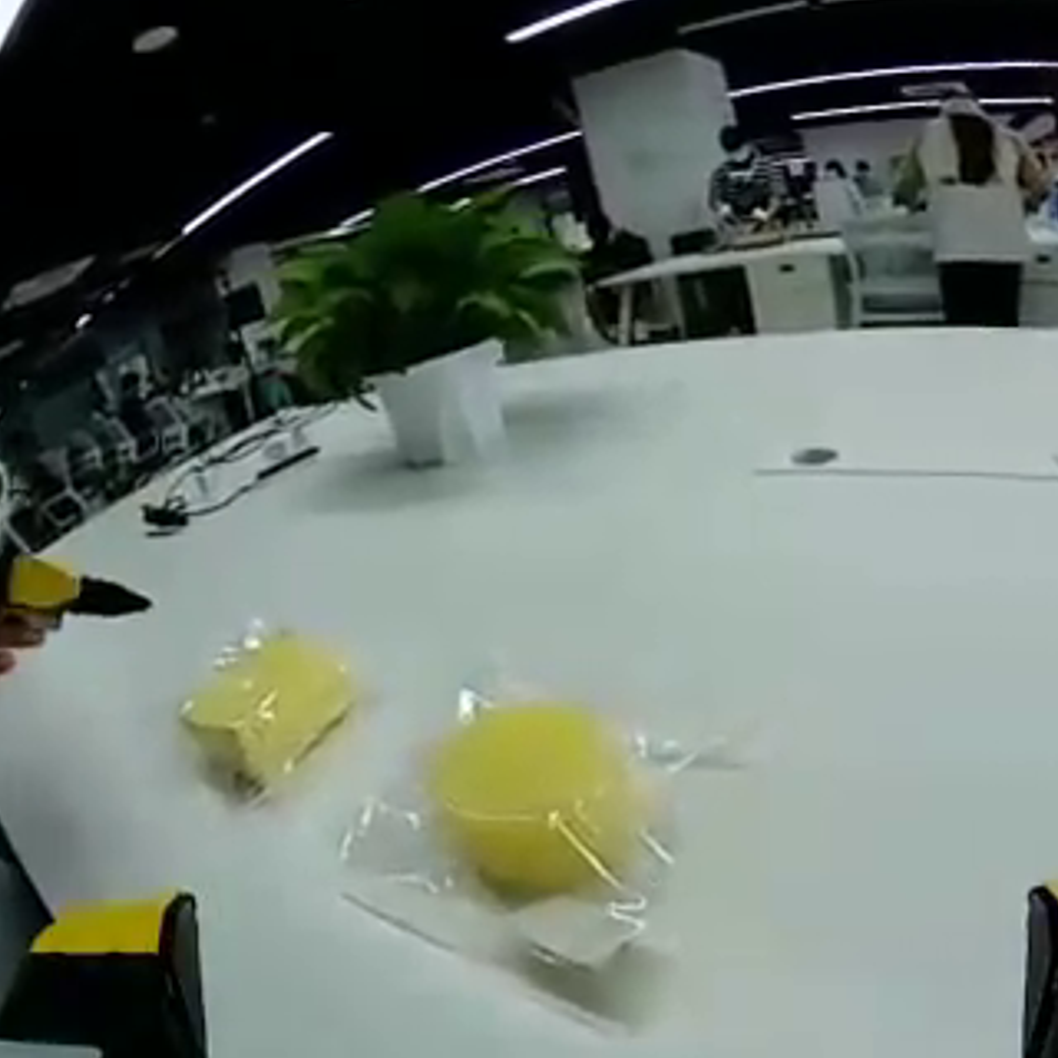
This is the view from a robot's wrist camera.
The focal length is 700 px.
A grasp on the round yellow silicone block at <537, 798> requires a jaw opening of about 77 millimeters.
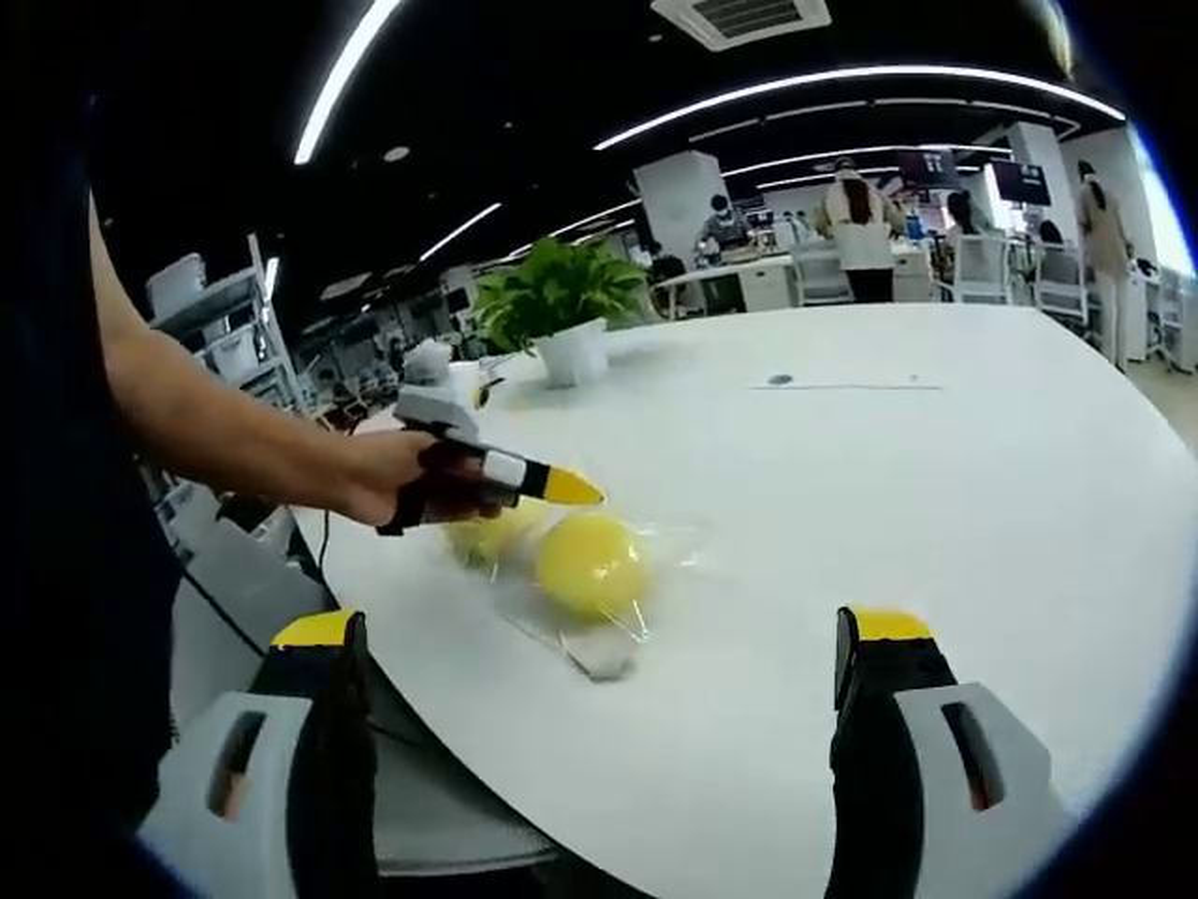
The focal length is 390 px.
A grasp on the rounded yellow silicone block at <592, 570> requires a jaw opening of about 77 millimeters.
